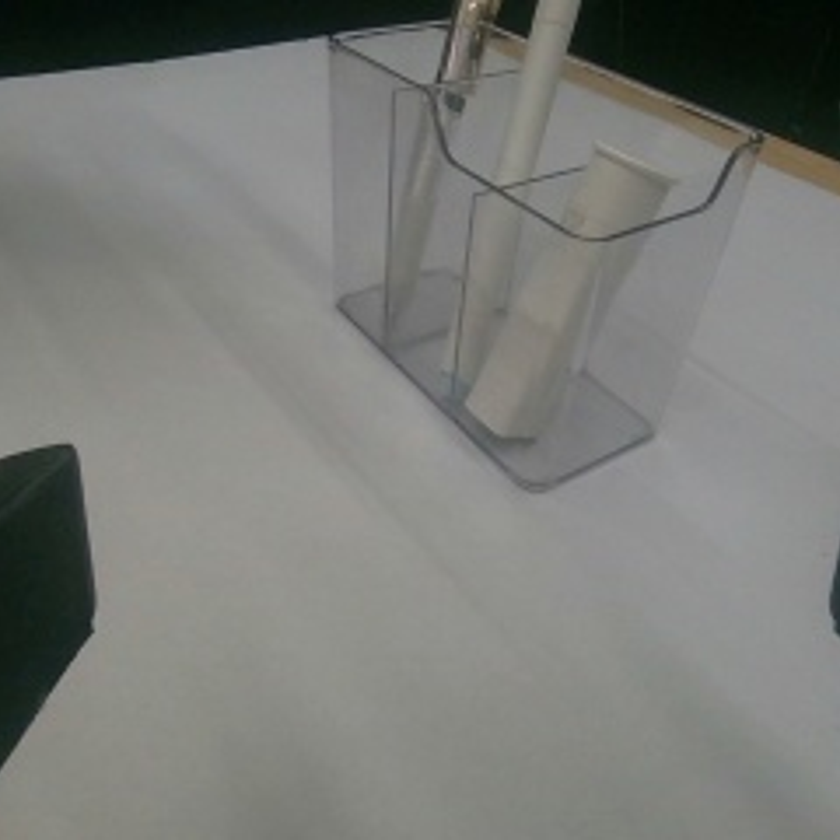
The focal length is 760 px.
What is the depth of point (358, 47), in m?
0.25
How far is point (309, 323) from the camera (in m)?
0.30
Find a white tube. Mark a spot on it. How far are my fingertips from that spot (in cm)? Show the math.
Where the fingertips would meet: at (438, 464), depth ≈ 11.2 cm
White tube: at (516, 397), depth ≈ 22.1 cm
Forward = object depth − fingertip depth = 22.1 − 11.2 = 10.9 cm
Right of the fingertips ≈ 3.1 cm
Down from the fingertips ≈ -1.3 cm
Distance = √(forward² + right² + down²) = √(10.9² + 3.1² + (-1.3)²) = 11.4 cm
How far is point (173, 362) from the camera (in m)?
0.28
